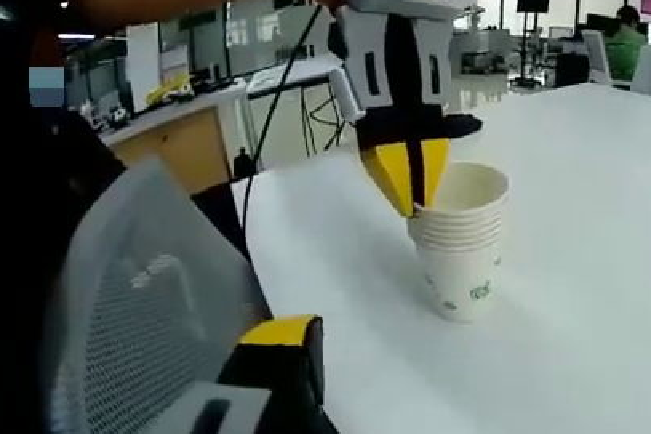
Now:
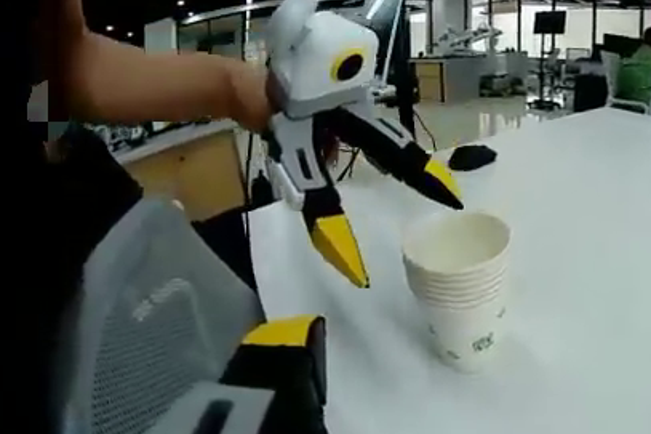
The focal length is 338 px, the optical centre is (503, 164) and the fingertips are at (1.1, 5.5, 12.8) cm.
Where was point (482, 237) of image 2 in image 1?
[482, 182]
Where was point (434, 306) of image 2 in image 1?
[434, 250]
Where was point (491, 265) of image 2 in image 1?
[491, 208]
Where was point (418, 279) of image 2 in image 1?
[420, 223]
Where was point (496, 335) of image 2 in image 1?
[493, 284]
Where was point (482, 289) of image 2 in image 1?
[482, 232]
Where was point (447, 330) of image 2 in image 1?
[445, 278]
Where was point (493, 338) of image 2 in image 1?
[490, 287]
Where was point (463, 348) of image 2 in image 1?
[460, 296]
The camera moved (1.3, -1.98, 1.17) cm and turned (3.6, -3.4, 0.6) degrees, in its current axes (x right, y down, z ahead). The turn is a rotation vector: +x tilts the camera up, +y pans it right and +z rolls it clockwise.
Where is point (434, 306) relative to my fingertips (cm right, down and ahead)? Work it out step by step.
Match in image 1: (434, 250)
Lens distortion: too large to triangulate
Depth by eye ≈ 20.3 cm
Right of the camera ≈ -4.5 cm
Down from the camera ≈ 9.3 cm
Offset = (right, down, depth) - fingertips = (-4.5, 9.3, 20.3) - (1.1, 5.5, 12.8) = (-5.6, 3.8, 7.5) cm
Between the fingers? no
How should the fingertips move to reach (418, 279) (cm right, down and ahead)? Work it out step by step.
Match in image 1: (420, 223)
Lens distortion: too large to triangulate
Depth by eye ≈ 19.8 cm
Right of the camera ≈ -5.3 cm
Down from the camera ≈ 7.2 cm
Offset = (right, down, depth) - fingertips = (-5.3, 7.2, 19.8) - (1.1, 5.5, 12.8) = (-6.4, 1.7, 7.0) cm
Between the fingers? no
